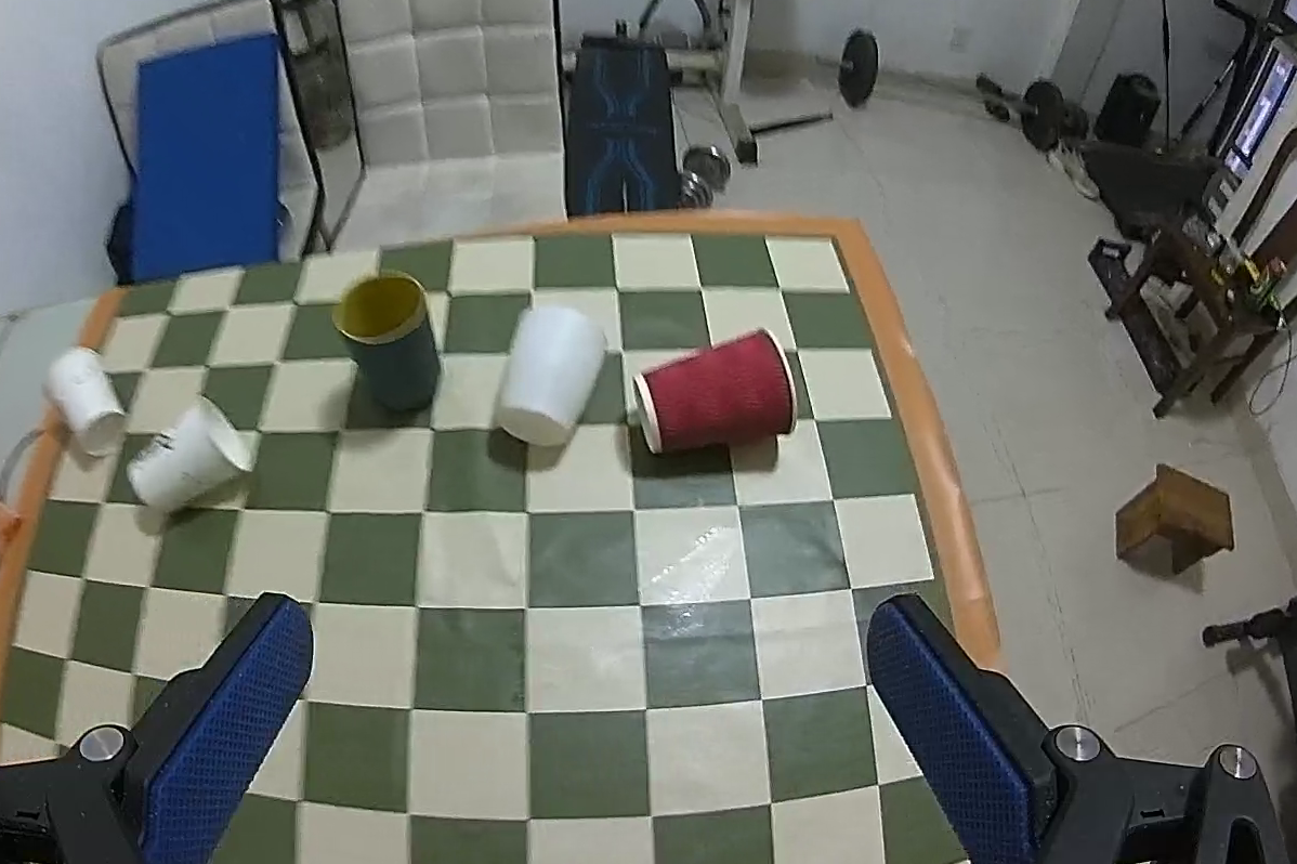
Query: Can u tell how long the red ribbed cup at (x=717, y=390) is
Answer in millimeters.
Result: 117 millimeters
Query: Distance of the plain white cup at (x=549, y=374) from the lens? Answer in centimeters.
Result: 48.7 centimeters
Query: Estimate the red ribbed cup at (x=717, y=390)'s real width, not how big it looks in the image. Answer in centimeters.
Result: 7.5 centimeters
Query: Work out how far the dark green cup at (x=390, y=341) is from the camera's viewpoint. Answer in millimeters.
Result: 460 millimeters
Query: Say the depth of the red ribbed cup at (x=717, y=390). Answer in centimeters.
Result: 47.2 centimeters
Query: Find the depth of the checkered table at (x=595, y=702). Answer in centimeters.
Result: 41.4 centimeters
